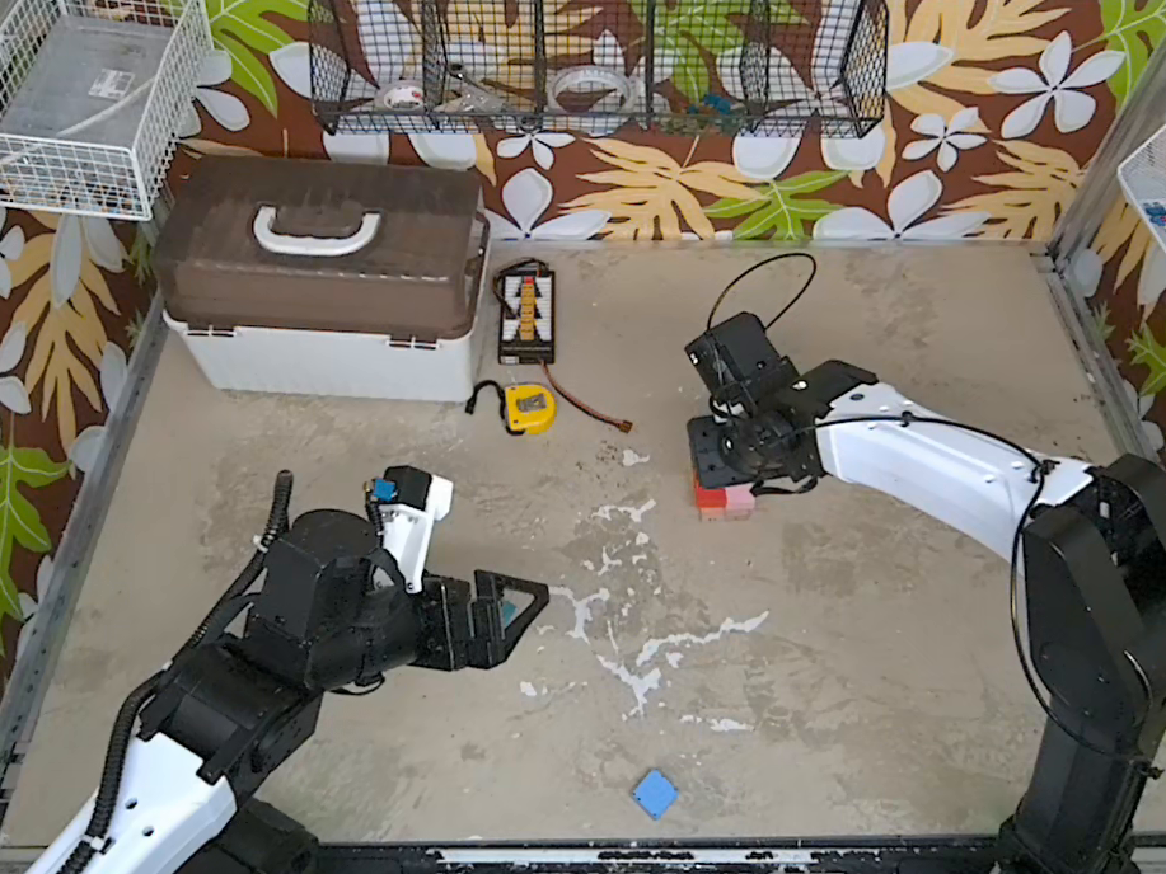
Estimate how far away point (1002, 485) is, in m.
0.540
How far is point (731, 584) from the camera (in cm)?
93.7
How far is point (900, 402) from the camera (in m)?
0.642
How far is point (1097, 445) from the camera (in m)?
1.048
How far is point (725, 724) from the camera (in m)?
0.856
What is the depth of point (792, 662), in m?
0.887
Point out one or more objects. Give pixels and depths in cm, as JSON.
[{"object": "blue block", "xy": [656, 794], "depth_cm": 80.8}, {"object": "brown lid tool box", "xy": [331, 310], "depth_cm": 97.2}, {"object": "black orange battery charger", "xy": [525, 311], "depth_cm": 114.0}, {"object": "red black cable", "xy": [626, 426], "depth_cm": 105.3}, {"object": "yellow tape measure", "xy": [529, 409], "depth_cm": 103.9}]
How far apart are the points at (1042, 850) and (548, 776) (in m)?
0.392
